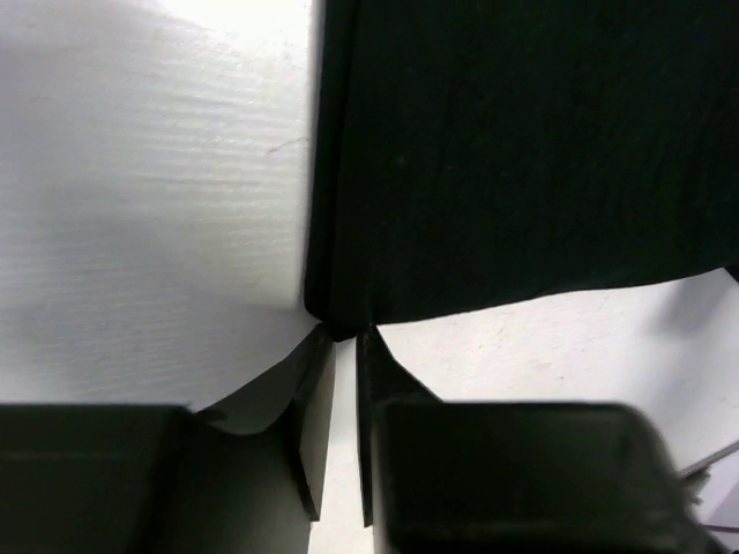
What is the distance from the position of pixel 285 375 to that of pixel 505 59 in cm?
10.8

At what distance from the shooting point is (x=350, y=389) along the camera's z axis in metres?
0.17

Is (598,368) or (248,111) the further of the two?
(598,368)

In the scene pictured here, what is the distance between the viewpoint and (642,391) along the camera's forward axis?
1.023 ft

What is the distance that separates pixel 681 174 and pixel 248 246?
192mm

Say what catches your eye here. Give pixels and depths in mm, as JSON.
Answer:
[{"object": "black t-shirt", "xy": [521, 151], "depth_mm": 150}]

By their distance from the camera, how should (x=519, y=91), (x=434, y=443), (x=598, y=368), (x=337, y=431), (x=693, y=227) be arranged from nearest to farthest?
(x=434, y=443), (x=519, y=91), (x=337, y=431), (x=693, y=227), (x=598, y=368)

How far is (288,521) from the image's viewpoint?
7.6 centimetres

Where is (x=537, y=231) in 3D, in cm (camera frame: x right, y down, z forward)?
(6.7, -1.9, 17.1)

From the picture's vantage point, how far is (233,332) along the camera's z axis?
132 millimetres

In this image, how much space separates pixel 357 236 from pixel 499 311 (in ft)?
0.28

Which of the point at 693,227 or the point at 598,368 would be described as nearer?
the point at 693,227

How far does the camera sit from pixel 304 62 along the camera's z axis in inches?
4.11

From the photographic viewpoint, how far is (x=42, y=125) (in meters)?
0.09

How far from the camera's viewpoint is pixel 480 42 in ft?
0.41

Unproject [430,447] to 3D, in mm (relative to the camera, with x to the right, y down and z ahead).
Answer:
(5, 12, 33)

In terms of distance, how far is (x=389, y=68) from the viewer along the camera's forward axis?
115 mm

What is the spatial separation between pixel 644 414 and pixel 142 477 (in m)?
0.39
